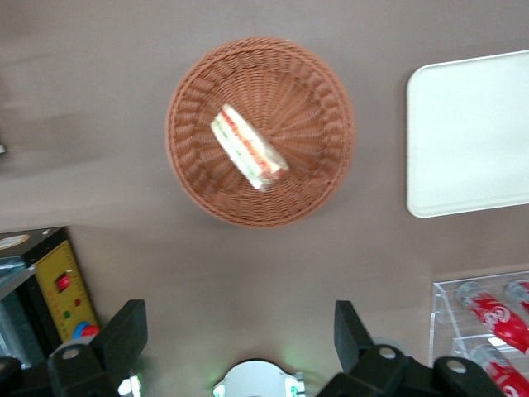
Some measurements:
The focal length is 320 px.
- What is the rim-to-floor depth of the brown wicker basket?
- approx. 0.053 metres
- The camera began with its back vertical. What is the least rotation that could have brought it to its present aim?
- approx. 72°
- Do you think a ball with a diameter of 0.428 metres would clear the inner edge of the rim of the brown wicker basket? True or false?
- false
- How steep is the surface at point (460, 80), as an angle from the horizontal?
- approx. 1°
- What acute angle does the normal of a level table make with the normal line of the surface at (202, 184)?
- approx. 56°
